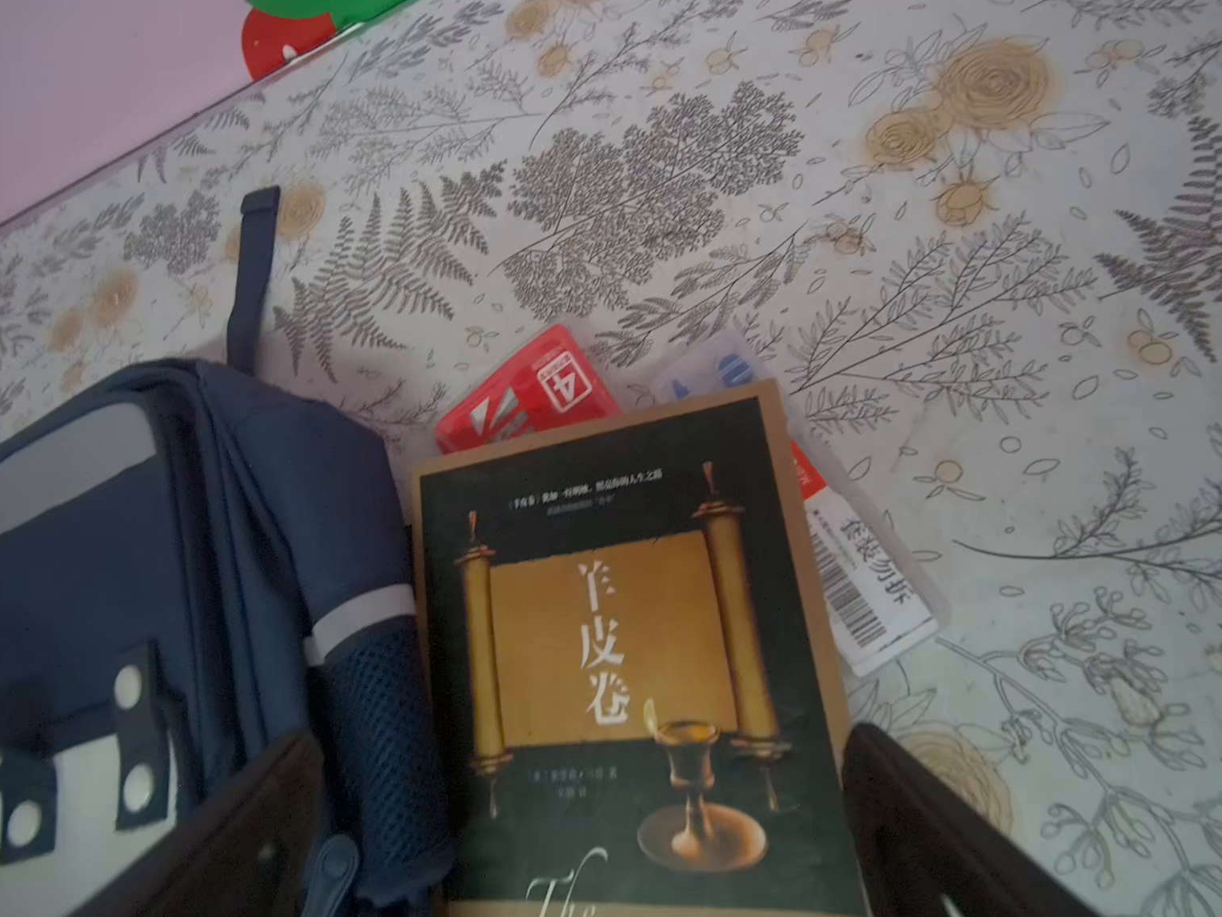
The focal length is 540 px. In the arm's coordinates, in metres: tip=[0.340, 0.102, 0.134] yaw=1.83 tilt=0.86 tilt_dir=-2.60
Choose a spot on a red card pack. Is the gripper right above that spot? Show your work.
Red card pack: at (532, 391)
Where the gripper would land: (662, 715)
Error right in the image ≈ -0.053 m
Error up in the image ≈ 0.122 m
Image right, in the arm's axes = (cos(yaw), sin(yaw)) = (cos(1.83), sin(1.83)) = (-0.256, 0.967)
Image up, in the arm's axes = (-sin(yaw), cos(yaw)) = (-0.967, -0.256)
Move = error right × image right + error up × image up = -0.053 × (-0.256, 0.967) + 0.122 × (-0.967, -0.256) = (-0.104, -0.082) m
Goal = tip + move = (0.340, 0.102) + (-0.104, -0.082) = (0.236, 0.020) m
Length of the move = √((-0.104)² + (-0.082)²) = 0.132 m
Lined up (within 0.02 m)? 0.132 ≥ 0.02, so no
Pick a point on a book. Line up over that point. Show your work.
Book: at (622, 650)
Where the gripper would land: (662, 715)
Error right in the image ≈ -0.012 m
Error up in the image ≈ 0.019 m
Image right, in the arm's axes = (cos(yaw), sin(yaw)) = (cos(1.83), sin(1.83)) = (-0.256, 0.967)
Image up, in the arm's axes = (-sin(yaw), cos(yaw)) = (-0.967, -0.256)
Move = error right × image right + error up × image up = -0.012 × (-0.256, 0.967) + 0.019 × (-0.967, -0.256) = (-0.015, -0.016) m
Goal = tip + move = (0.340, 0.102) + (-0.015, -0.016) = (0.325, 0.086) m
Length of the move = √((-0.015)² + (-0.016)²) = 0.022 m
Already lined up (within 0.02 m)? 0.022 ≥ 0.02, so no
